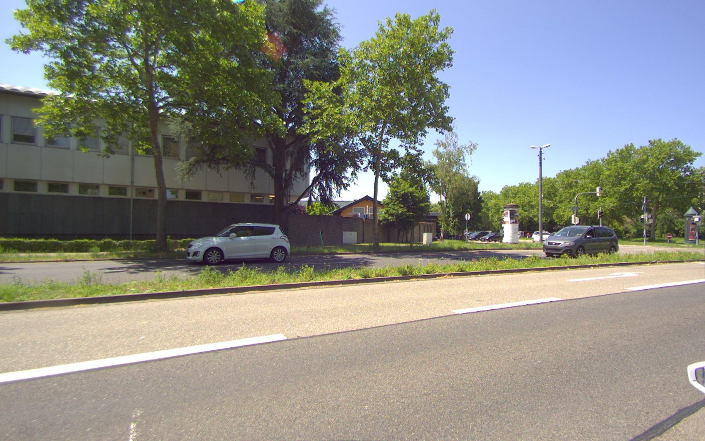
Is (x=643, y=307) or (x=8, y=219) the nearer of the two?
(x=643, y=307)

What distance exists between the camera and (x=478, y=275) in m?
10.7

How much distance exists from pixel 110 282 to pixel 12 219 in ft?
65.2

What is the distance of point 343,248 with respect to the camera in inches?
758

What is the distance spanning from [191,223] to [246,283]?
1980 centimetres

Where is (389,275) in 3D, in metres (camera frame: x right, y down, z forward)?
(0.94, 1.38, 9.93)

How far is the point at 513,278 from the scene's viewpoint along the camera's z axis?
10.1 metres

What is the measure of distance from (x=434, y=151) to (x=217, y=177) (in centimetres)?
2711

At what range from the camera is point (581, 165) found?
73.4 metres

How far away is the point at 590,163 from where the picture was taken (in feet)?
230

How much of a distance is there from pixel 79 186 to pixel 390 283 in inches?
1010

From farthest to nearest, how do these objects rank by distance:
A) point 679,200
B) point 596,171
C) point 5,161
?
point 596,171, point 679,200, point 5,161

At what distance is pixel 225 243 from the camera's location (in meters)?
13.2

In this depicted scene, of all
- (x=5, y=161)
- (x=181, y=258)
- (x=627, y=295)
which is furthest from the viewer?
(x=5, y=161)

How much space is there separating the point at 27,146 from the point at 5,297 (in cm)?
2022

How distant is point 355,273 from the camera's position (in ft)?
32.2

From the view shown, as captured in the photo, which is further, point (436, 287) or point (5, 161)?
point (5, 161)

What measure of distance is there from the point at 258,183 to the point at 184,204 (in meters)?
5.34

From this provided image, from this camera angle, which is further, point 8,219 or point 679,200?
point 679,200

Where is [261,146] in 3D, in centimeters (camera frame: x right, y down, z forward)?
(-759, -597, 2936)

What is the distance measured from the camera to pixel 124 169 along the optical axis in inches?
912

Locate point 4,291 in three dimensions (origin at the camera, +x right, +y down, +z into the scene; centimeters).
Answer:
(-623, 116, 643)

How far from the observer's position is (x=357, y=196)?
64246 mm
